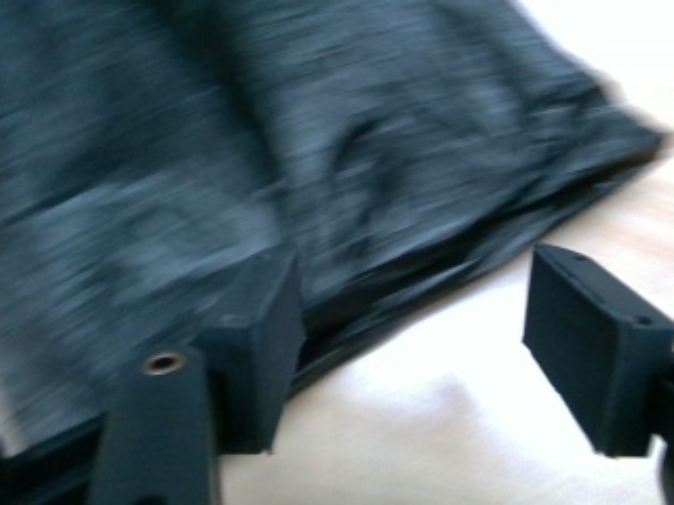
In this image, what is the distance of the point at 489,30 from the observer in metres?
0.186

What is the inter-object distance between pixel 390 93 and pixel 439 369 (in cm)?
10.8

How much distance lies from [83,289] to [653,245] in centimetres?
19.2

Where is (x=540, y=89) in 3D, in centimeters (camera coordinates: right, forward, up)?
(7.8, 17.0, 6.3)

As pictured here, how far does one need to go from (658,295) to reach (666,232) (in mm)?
24

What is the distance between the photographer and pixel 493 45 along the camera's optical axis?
7.19 inches

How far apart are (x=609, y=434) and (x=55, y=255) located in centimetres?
17.2

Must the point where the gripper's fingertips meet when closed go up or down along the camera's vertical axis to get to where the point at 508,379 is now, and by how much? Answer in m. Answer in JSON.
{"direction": "down", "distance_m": 0.033}

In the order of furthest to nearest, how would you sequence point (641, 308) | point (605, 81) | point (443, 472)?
1. point (605, 81)
2. point (443, 472)
3. point (641, 308)

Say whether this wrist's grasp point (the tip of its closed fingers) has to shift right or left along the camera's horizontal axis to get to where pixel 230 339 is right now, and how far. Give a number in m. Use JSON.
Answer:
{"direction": "left", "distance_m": 0.034}

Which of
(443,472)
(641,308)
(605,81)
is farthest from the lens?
(605,81)

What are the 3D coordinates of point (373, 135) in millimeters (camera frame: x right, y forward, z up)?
(14, 173, 44)

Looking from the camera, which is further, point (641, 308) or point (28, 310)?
point (28, 310)

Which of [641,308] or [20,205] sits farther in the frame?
[20,205]

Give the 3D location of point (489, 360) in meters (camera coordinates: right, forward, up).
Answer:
(0.048, 0.141, -0.034)

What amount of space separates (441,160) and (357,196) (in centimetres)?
3.4

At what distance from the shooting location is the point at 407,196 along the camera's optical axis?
0.523ft

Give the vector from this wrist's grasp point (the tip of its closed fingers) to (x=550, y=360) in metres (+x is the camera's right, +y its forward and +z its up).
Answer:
(0.024, -0.025, -0.015)

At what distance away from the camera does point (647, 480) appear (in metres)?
0.124

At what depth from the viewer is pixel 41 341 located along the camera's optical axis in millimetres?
147

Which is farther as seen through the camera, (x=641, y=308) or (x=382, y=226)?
(x=382, y=226)

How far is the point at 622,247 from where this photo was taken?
0.490 ft

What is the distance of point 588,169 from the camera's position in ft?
0.503

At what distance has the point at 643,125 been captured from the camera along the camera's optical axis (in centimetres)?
15.8

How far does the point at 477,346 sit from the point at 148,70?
0.173 meters

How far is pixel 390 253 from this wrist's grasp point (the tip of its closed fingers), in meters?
0.031

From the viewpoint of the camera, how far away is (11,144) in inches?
7.49
